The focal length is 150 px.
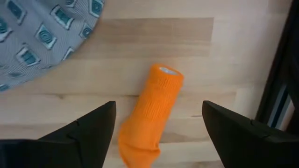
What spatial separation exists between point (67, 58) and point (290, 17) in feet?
0.835

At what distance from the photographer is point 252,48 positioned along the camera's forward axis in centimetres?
18.0

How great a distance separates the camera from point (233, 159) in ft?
0.250

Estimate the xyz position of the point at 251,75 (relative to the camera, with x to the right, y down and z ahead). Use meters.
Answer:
(0.133, -0.011, 0.195)

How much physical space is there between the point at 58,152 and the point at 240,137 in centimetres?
7.5

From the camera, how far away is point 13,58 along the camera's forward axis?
147mm

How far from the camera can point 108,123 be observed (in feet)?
0.289

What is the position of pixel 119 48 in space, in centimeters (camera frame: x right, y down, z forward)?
(-3.4, -4.1, 17.4)

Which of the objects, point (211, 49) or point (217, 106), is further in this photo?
point (211, 49)

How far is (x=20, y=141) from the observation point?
0.034 meters

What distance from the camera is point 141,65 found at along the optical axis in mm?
186

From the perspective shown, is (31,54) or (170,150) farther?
(170,150)

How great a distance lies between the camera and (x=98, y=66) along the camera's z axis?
184mm

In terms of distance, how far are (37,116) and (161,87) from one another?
0.593 feet

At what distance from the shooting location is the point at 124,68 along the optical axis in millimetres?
187

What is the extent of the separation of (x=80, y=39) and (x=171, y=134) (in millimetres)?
181
